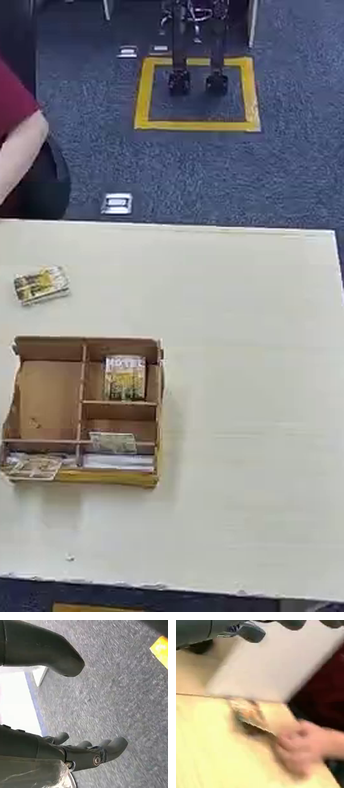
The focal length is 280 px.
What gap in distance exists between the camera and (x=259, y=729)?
45.5 cm

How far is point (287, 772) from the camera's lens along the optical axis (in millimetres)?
430

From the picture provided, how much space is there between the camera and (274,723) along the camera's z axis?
0.502 m

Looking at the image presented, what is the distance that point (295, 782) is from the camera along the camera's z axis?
424 mm
